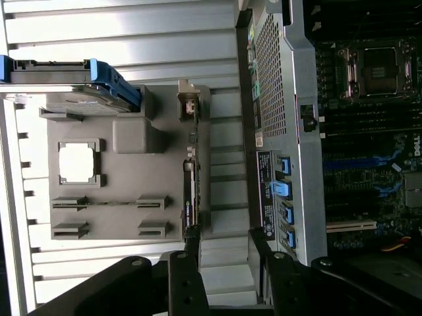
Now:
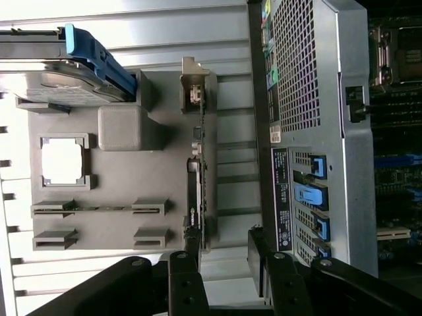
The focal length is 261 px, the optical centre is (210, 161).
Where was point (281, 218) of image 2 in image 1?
[266, 212]
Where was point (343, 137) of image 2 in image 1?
[298, 143]
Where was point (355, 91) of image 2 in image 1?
[307, 108]
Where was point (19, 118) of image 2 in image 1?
[38, 126]
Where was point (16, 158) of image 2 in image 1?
[35, 160]
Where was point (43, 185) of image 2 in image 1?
[60, 183]
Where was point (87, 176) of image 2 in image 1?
[98, 176]
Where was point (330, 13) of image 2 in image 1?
[289, 50]
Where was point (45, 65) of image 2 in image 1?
[73, 88]
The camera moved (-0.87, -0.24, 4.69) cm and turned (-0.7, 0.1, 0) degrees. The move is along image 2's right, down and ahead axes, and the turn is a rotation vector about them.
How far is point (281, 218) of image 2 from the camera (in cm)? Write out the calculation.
In image 1: (266, 212)
Lens distortion: small
Corrected for the turn = (266, 212) rotated by (0.7, -0.1, 0) degrees = (265, 209)
Parallax in x = 265 − 281 = -16 px
Pixels from centre = 265 − 210 = 55 px
Depth = (focal length × move right − pixels from centre × move ahead) ÷ parallax = (261 × (-0.87) − 55 × 4.69) ÷ (-16) = (-227.07 − 257.95) ÷ (-16) = -485.02 ÷ (-16) = 30.3 cm
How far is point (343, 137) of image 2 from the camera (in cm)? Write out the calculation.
In image 1: (298, 143)
Lens distortion: small
Corrected for the turn = (298, 143) rotated by (0.7, -0.1, 0) degrees = (298, 140)
Parallax in x = 298 − 343 = -45 px
Pixels from centre = 298 − 210 = 88 px
Depth = (focal length × move right − pixels from centre × move ahead) ÷ parallax = (261 × (-0.87) − 88 × 4.69) ÷ (-45) = (-227.07 − 412.72) ÷ (-45) = -639.79 ÷ (-45) = 14.2 cm
